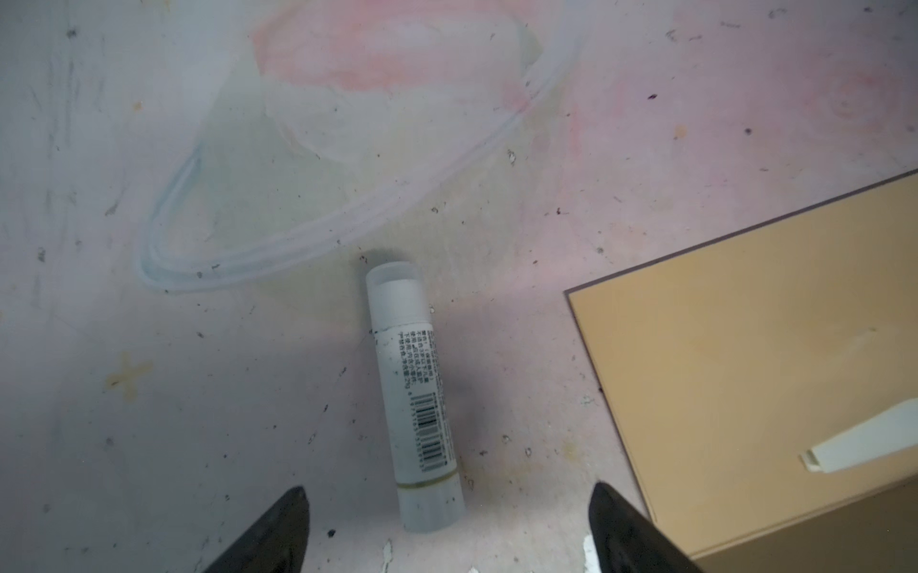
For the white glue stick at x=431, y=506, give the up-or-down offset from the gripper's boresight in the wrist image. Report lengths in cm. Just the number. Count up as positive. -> -2.4
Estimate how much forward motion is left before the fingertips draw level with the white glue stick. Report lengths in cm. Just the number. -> 1.4
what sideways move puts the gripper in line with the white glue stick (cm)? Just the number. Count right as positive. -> -0.4
